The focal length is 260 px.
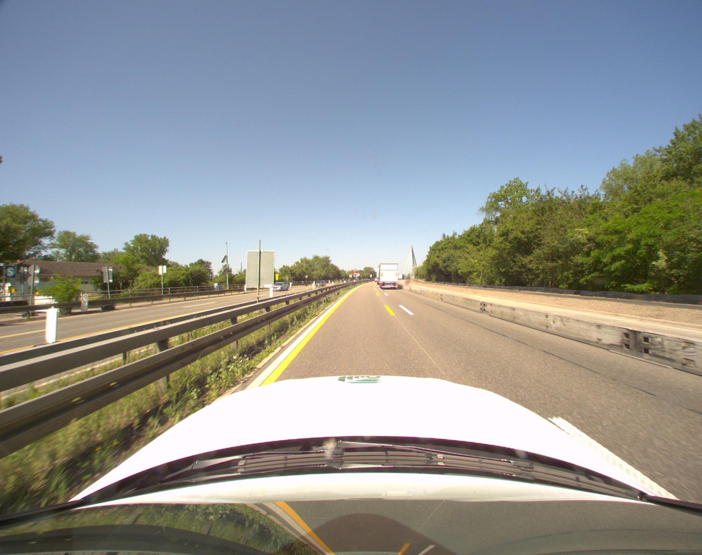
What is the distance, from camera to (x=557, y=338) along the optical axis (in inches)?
248

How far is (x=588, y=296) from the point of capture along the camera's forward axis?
598 inches

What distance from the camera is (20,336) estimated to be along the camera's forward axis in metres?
9.91

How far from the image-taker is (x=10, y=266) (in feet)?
53.3

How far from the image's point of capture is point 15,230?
18390mm

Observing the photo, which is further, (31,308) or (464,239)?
(464,239)

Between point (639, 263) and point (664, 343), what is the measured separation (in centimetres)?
1674

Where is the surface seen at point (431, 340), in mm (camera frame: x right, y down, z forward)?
(1811, 1516, 6291)

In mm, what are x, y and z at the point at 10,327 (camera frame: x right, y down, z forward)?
(-15453, 2276, 11750)

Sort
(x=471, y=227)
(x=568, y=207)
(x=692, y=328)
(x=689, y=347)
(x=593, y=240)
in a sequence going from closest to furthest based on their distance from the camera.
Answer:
(x=689, y=347)
(x=692, y=328)
(x=593, y=240)
(x=568, y=207)
(x=471, y=227)

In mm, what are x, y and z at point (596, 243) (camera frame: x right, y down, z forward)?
(16986, -2244, 18539)

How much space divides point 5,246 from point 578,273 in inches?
1609

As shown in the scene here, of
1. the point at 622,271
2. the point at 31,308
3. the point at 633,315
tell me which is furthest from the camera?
the point at 622,271

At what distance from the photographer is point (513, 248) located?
27422mm

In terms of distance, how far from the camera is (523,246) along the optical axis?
25718mm

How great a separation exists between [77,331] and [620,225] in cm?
2746

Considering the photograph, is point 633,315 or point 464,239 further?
point 464,239

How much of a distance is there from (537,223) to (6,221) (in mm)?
42011

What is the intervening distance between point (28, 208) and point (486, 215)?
11345cm

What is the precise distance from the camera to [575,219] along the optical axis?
63.8 ft

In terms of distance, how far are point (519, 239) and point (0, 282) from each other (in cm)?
4047

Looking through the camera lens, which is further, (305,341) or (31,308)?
(31,308)

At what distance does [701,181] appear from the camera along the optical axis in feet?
66.7
